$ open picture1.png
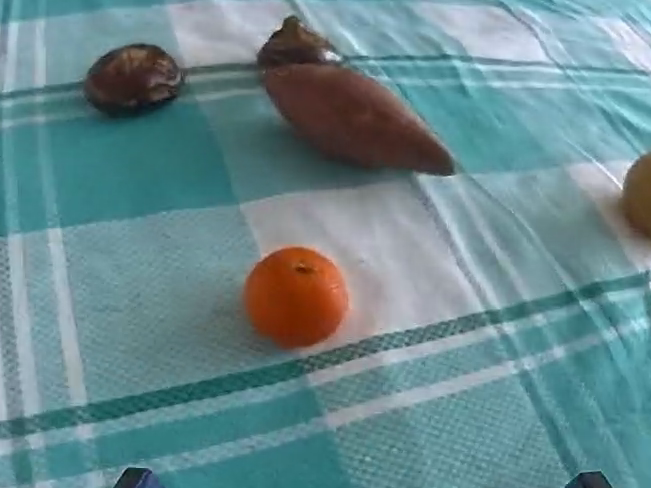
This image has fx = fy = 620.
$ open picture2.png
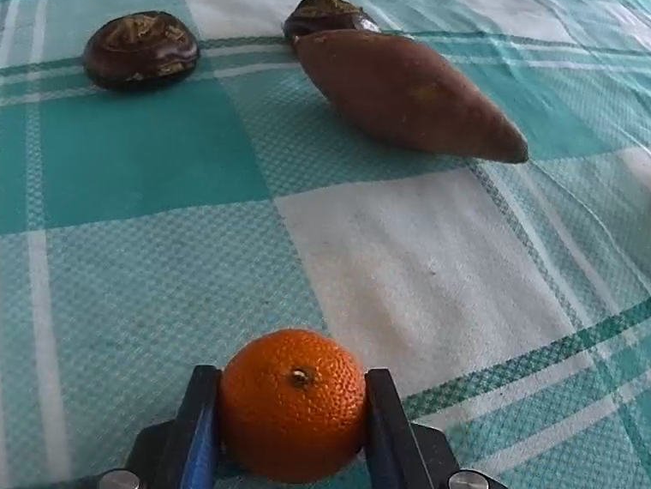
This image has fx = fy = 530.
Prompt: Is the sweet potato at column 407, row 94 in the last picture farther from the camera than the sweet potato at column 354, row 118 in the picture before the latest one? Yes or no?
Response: No

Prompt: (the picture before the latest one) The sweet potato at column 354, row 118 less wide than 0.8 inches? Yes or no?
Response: No

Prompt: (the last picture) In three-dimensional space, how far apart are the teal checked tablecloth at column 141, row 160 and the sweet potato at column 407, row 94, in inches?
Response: 3.7 inches

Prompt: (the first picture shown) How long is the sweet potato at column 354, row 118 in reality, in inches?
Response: 3.7 inches

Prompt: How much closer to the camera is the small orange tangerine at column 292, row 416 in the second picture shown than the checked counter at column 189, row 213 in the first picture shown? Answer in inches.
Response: 5.4 inches

